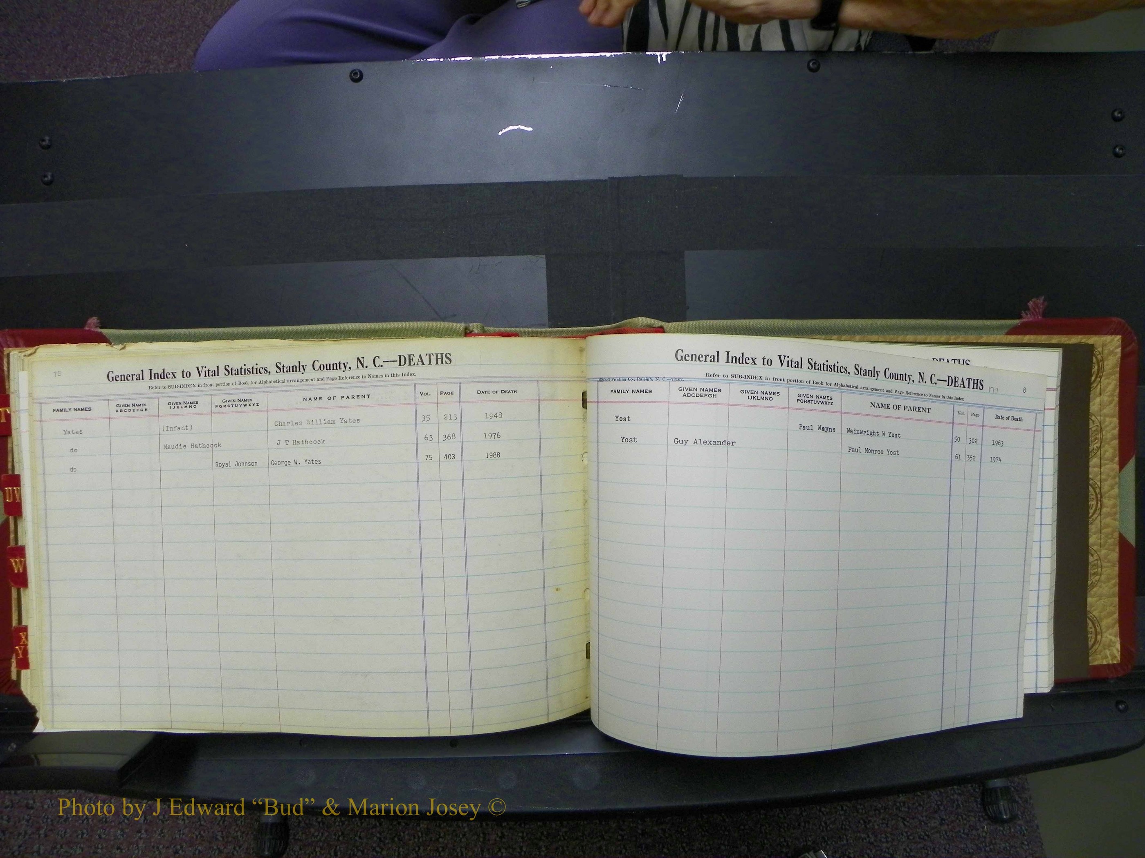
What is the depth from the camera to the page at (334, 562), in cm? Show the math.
Edges: (18, 537), (586, 537)
Actual size across the view ~ 33.6 cm
Size in pixels = 586 - 18 = 568 px
Focal length ~ 860 px
Depth = focal length * actual size / size in pixels = 860 * 33.6 / 568 = 50.9 cm
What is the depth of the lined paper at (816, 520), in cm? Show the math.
Edges: (589, 543), (1032, 543)
Actual size across the view ~ 25.8 cm
Size in pixels = 1032 - 589 = 443 px
Depth = focal length * actual size / size in pixels = 860 * 25.8 / 443 = 50.1 cm
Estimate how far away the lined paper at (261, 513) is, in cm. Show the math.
Edges: (17, 538), (588, 534)
Actual size across the view ~ 33.7 cm
Size in pixels = sqrt((588 - 17)**2 + (538 - 534)**2) = 571 px
Depth = focal length * actual size / size in pixels = 860 * 33.7 / 571 = 50.8 cm
